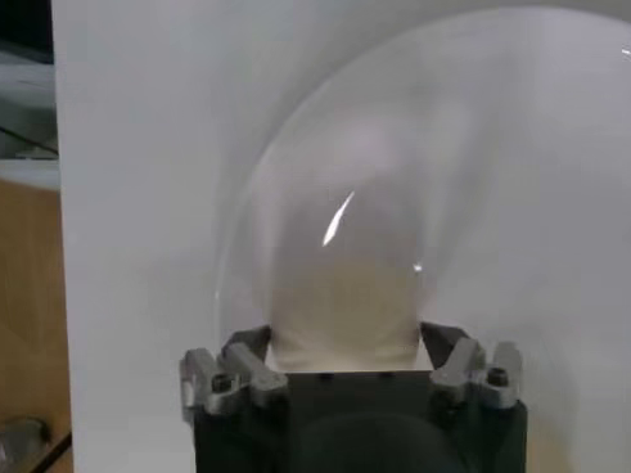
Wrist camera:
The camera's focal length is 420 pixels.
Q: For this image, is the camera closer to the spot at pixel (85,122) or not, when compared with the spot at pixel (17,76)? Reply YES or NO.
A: YES
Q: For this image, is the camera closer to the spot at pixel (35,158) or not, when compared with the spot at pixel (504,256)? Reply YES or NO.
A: NO
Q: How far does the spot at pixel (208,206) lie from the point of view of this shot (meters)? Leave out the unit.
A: 0.256
